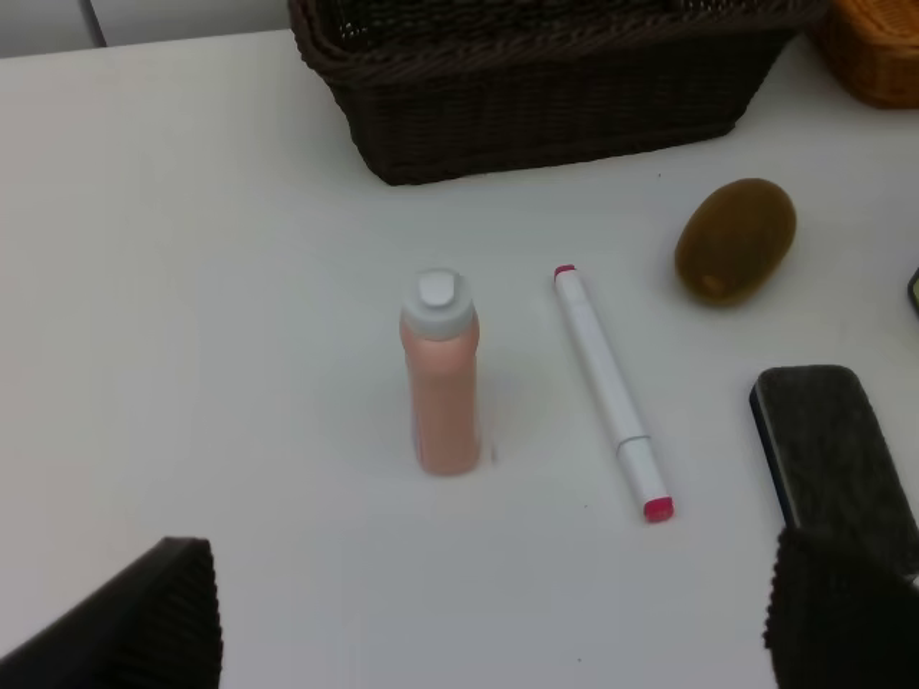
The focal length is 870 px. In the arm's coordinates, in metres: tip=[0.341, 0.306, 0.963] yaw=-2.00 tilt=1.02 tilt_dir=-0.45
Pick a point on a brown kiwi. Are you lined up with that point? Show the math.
Brown kiwi: pixel (735, 240)
Going straight down, the gripper lands: below the picture
Gap right in the picture ≈ 0.149 m
Gap up in the picture ≈ 0.266 m
Picture right, in the arm's axes = (cos(yaw), sin(yaw)) = (cos(-2.00), sin(-2.00)) = (-0.416, -0.909)
Picture up, in the arm's axes = (-sin(yaw), cos(yaw)) = (0.909, -0.416)
Move = gap right · picture right + gap up · picture up = 0.149 · (-0.416, -0.909) + 0.266 · (0.909, -0.416) = (0.180, -0.246) m
Target = tip + move = (0.341, 0.306) + (0.180, -0.246) = (0.521, 0.060) m
Length of the move = √(0.180² + (-0.246)²) = 0.305 m
Lined up (within 0.02 m)? 0.305 ≥ 0.02, so no
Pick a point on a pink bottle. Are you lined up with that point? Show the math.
Pink bottle: pixel (438, 326)
Going straight down, the gripper lands: below the picture
Gap right in the picture ≈ -0.008 m
Gap up in the picture ≈ 0.161 m
Picture right, in the arm's axes = (cos(yaw), sin(yaw)) = (cos(-2.00), sin(-2.00)) = (-0.416, -0.909)
Picture up, in the arm's axes = (-sin(yaw), cos(yaw)) = (0.909, -0.416)
Move = gap right · picture right + gap up · picture up = -0.008 · (-0.416, -0.909) + 0.161 · (0.909, -0.416) = (0.150, -0.060) m
Target = tip + move = (0.341, 0.306) + (0.150, -0.060) = (0.491, 0.246) m
Length of the move = √(0.150² + (-0.060)²) = 0.162 m
Lined up (within 0.02 m)? 0.162 ≥ 0.02, so no
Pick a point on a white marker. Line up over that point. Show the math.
White marker: pixel (629, 438)
Going straight down, the gripper lands: below the picture
Gap right in the picture ≈ 0.086 m
Gap up in the picture ≈ 0.163 m
Picture right, in the arm's axes = (cos(yaw), sin(yaw)) = (cos(-2.00), sin(-2.00)) = (-0.416, -0.909)
Picture up, in the arm's axes = (-sin(yaw), cos(yaw)) = (0.909, -0.416)
Move = gap right · picture right + gap up · picture up = 0.086 · (-0.416, -0.909) + 0.163 · (0.909, -0.416) = (0.112, -0.146) m
Target = tip + move = (0.341, 0.306) + (0.112, -0.146) = (0.453, 0.160) m
Length of the move = √(0.112² + (-0.146)²) = 0.184 m
Lined up before the move (within 0.02 m)? 0.184 ≥ 0.02, so no
